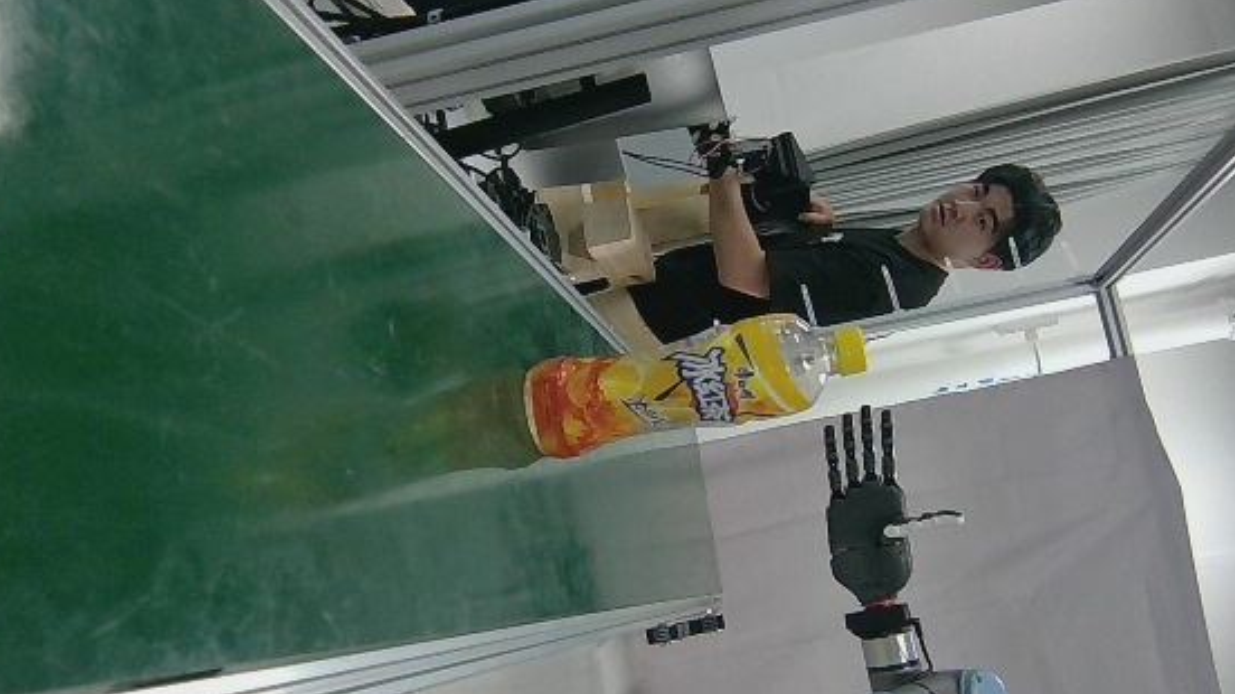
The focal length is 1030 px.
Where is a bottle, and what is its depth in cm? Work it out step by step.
Pixel: (755, 368)
Edges: (688, 339), (705, 425)
Size in the image = sqrt((705 - 688)^2 + (425 - 339)^2) = 88 px
Real size ≈ 5.9 cm
Depth = focal length * real size / size in the image = 1030 * 5.9 / 88 = 69.1 cm
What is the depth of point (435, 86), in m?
0.72
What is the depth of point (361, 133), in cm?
45.7
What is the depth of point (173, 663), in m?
0.25
